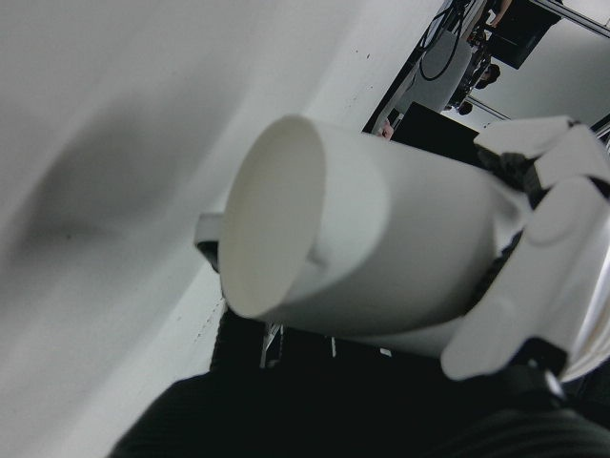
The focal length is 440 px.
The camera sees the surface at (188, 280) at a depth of 0.24 m.
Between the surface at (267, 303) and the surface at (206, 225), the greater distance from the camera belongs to the surface at (206, 225).
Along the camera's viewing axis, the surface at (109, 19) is 0.10 m out.
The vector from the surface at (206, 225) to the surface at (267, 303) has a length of 0.05 m.
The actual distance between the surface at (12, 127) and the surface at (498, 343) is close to 0.11 m.
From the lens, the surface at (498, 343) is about 0.09 m away.
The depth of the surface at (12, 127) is 0.09 m.
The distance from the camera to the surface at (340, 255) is 0.10 m.
